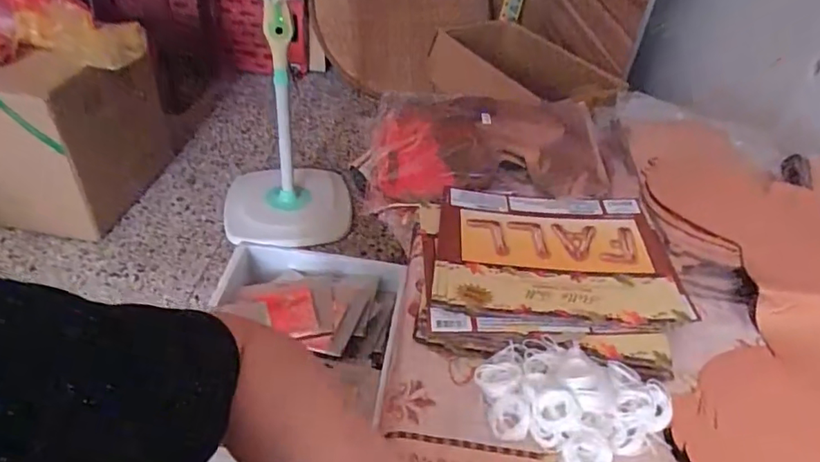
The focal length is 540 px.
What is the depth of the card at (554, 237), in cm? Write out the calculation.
Opposite edges: (437, 234), (663, 249)
True size ≈ 21.8 cm
Apparent size = √((663 − 437)² + (249 − 234)²) = 226 px
Depth = focal length × true size / apparent size = 540 × 21.8 / 226 = 52.1 cm
